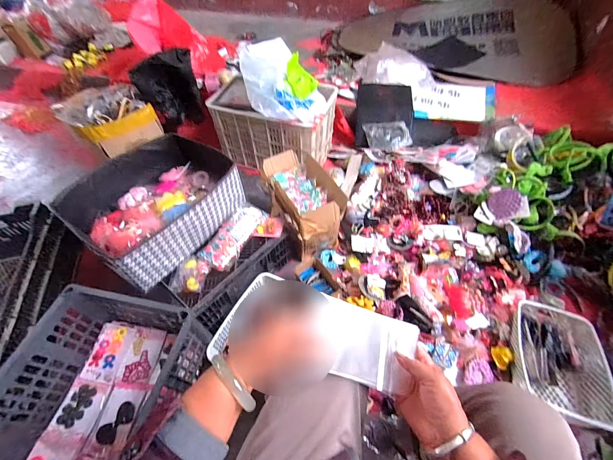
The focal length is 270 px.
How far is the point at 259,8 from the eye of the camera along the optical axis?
220.8 cm

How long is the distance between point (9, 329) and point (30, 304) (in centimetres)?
9.2

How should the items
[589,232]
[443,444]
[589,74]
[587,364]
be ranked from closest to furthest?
[443,444], [587,364], [589,232], [589,74]

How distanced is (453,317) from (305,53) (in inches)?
71.13

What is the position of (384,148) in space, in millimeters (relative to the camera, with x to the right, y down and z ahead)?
(382, -398, 1311)

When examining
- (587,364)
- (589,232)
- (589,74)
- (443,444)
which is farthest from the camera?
(589,74)

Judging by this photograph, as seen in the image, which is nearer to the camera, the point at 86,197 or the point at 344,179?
the point at 86,197

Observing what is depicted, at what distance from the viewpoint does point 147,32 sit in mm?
1370

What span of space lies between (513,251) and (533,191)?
229 millimetres

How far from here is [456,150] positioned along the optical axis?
1.193 meters

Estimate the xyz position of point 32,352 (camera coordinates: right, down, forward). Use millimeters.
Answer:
(-623, 278, 612)

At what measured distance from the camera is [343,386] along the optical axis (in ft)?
1.206

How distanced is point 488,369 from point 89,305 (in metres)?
1.116

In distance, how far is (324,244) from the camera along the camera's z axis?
101.9 cm

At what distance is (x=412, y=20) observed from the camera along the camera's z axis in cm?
203.3

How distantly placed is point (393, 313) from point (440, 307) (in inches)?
5.69

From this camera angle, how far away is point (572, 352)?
2.582ft

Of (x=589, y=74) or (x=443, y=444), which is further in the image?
(x=589, y=74)

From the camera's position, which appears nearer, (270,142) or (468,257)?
(468,257)

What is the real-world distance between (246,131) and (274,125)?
14.7 centimetres

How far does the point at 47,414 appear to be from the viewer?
66.5 cm

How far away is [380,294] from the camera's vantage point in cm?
86.0
